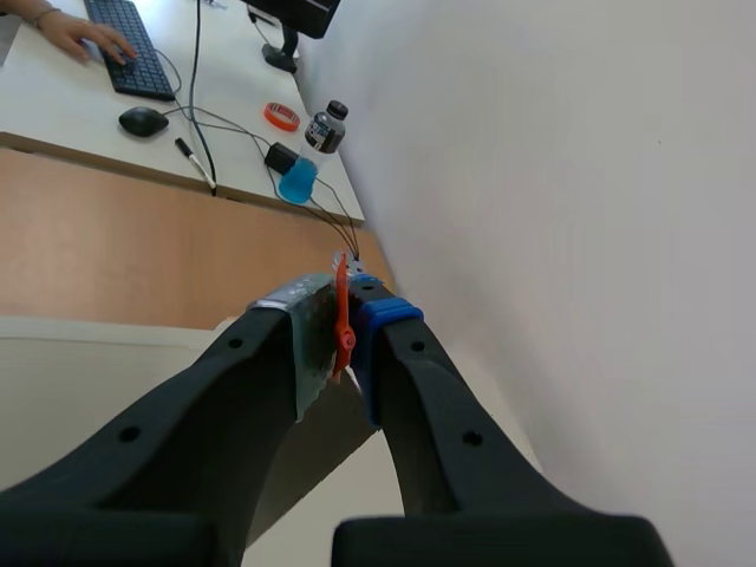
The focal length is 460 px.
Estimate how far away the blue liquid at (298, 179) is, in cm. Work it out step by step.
Physical span ≈ 9.2 cm
Edges: (291, 201), (305, 158)
Apparent span = √((305 − 291)² + (201 − 158)²) = 45 px
Distance from the camera = focal length × physical span ÷ apparent span = 460 × 9.2 ÷ 45 = 94.0 cm
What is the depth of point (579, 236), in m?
0.65
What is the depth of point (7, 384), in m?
0.30
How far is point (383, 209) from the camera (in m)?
1.04
